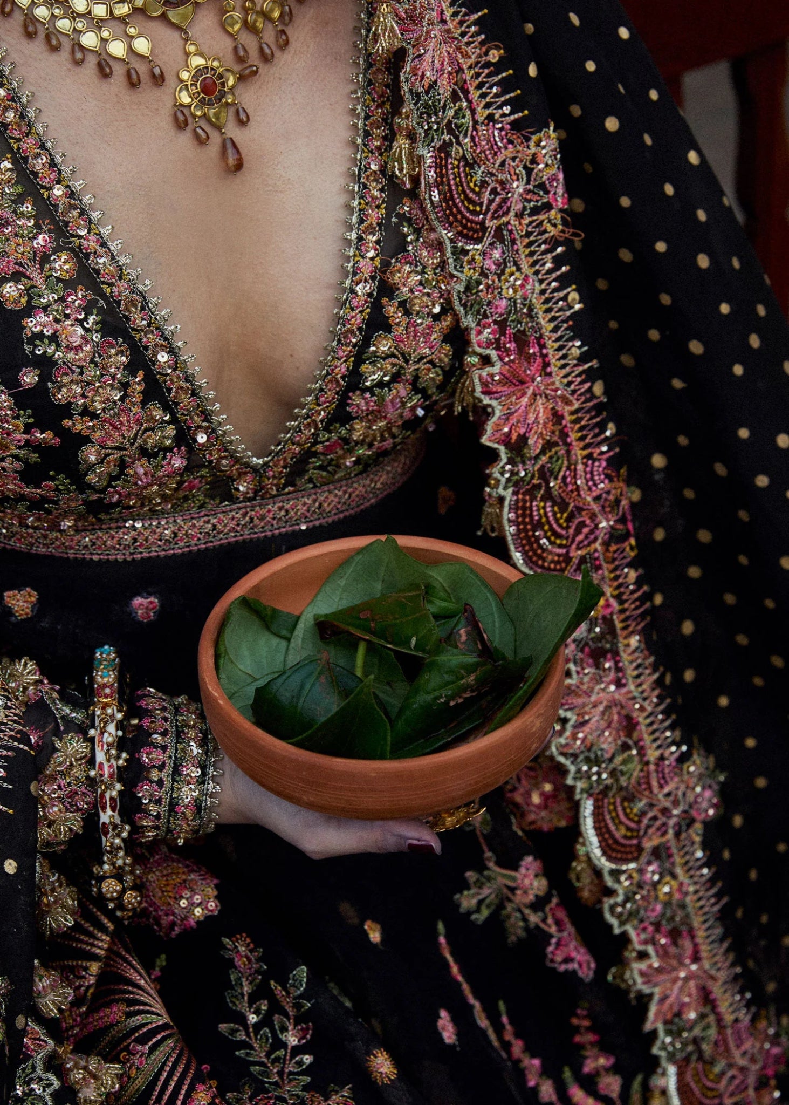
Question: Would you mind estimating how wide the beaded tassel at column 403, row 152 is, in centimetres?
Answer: 1.3 cm

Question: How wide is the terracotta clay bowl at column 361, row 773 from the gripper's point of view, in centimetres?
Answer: 14.2 cm

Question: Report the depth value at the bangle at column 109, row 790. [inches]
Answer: 29.0 in

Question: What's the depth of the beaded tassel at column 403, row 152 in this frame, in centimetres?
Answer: 76.3 cm

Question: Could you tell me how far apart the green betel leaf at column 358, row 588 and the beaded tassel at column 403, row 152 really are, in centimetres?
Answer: 23.5 cm

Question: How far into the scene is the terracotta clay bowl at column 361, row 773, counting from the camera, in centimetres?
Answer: 60.6 cm

